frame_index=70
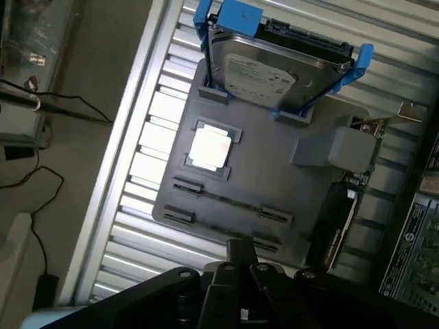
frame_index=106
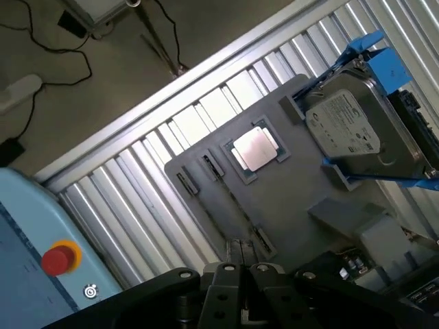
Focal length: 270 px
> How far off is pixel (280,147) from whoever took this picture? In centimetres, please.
31.8
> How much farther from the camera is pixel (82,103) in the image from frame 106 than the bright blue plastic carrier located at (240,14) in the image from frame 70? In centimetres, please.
101.9
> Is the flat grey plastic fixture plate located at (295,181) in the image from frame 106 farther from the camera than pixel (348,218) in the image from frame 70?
Yes
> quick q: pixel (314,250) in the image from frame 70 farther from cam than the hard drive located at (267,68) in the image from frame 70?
Yes
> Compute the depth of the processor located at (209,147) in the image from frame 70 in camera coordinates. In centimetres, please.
31.4
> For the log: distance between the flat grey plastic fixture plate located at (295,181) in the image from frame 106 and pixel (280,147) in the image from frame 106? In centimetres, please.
4.7
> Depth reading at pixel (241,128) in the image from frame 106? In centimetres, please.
32.7
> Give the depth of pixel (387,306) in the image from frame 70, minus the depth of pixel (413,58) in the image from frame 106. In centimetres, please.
-25.1
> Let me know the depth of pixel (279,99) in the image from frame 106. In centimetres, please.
32.6
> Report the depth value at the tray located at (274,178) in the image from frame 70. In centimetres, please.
32.6
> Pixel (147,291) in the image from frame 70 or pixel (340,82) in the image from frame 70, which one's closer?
pixel (147,291) in the image from frame 70
